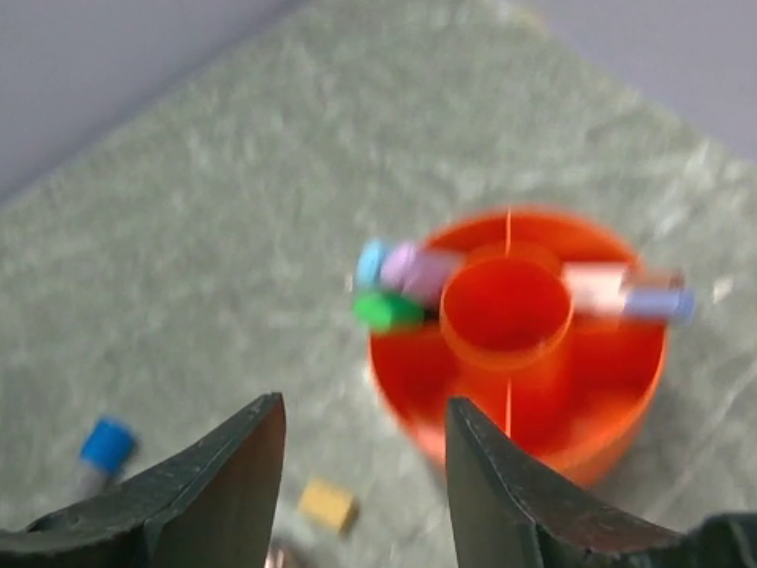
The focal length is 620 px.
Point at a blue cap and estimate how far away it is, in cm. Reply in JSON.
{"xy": [109, 445], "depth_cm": 42.9}
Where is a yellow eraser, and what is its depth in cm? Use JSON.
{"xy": [331, 505], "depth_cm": 38.1}
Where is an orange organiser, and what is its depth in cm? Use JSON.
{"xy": [563, 378], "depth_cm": 33.0}
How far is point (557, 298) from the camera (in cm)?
30.0
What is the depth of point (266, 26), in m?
0.678
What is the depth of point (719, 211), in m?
0.422
